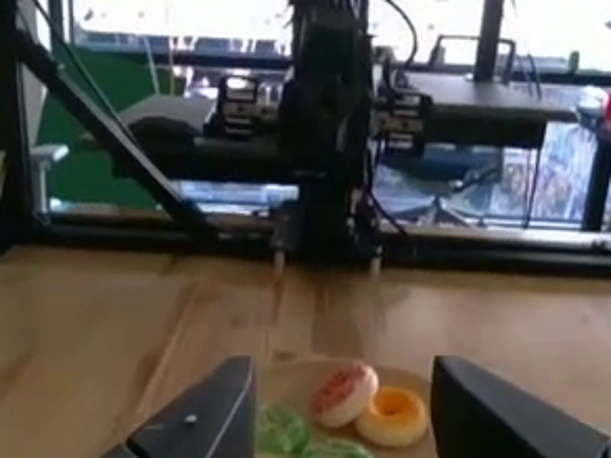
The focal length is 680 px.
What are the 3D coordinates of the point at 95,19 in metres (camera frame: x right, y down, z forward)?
(-1.088, -1.074, 3.517)

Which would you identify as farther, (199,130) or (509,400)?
(199,130)

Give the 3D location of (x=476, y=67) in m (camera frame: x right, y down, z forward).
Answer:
(0.359, -0.340, 1.477)

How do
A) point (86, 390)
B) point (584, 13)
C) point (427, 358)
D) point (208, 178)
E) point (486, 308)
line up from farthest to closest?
point (584, 13)
point (208, 178)
point (486, 308)
point (427, 358)
point (86, 390)

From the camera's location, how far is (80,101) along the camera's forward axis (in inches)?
29.82

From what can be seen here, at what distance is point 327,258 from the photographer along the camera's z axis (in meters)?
0.76

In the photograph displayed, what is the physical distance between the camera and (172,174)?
1.07 metres

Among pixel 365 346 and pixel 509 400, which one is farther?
pixel 365 346

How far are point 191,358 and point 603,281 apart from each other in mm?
490

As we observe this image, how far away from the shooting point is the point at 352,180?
74.2 cm

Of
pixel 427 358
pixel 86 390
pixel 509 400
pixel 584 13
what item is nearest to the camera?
pixel 509 400

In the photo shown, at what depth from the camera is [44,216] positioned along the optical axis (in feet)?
2.69

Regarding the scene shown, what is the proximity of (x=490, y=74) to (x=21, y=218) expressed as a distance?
3.448ft

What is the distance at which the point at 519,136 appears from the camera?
3.617 feet

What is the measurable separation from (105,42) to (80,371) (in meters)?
3.33

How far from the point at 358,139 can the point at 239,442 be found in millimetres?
512

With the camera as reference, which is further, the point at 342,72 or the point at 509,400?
the point at 342,72

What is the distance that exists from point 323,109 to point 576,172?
315.4cm

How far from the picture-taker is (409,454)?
417 mm

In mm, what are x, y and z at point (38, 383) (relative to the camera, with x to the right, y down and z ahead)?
(-197, 114, 488)

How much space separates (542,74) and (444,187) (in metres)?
0.84

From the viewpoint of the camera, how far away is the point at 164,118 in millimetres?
1076

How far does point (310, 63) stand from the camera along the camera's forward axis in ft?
1.91
